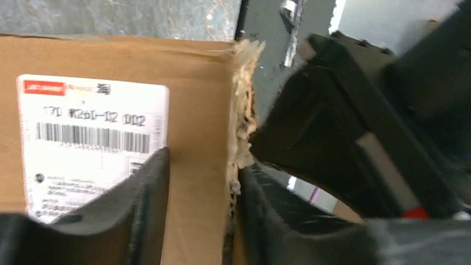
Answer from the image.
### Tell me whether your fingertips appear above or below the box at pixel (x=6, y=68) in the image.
Below

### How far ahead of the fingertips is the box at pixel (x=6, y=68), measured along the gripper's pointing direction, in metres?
0.028 metres

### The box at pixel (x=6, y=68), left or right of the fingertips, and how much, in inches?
Left 3.4 inches

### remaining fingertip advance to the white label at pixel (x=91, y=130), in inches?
0.3 inches

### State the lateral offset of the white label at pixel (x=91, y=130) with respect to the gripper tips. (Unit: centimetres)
Left 4.9 centimetres

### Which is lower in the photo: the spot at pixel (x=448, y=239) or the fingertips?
The spot at pixel (x=448, y=239)

